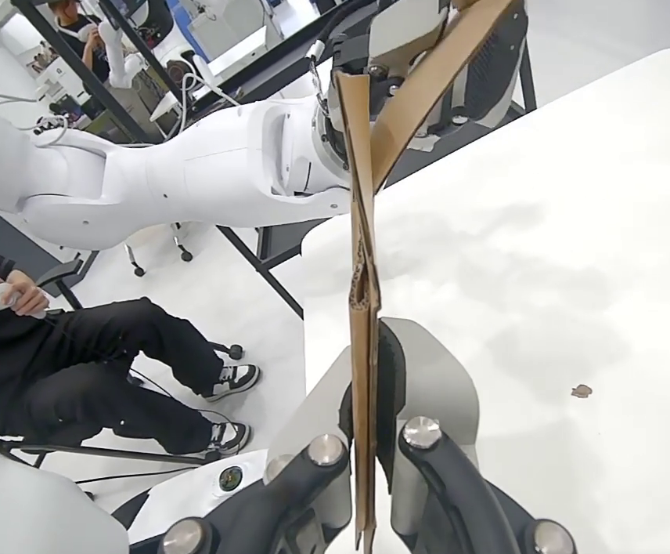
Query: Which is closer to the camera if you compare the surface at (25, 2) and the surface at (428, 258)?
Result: the surface at (428, 258)
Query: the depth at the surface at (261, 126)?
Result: 382 millimetres
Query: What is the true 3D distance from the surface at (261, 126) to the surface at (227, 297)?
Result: 1296 millimetres
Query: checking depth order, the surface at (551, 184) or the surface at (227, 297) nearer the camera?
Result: the surface at (551, 184)
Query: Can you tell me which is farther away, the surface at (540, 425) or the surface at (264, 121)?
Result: the surface at (264, 121)
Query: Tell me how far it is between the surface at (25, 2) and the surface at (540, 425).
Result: 950 millimetres
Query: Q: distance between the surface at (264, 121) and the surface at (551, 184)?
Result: 315 millimetres
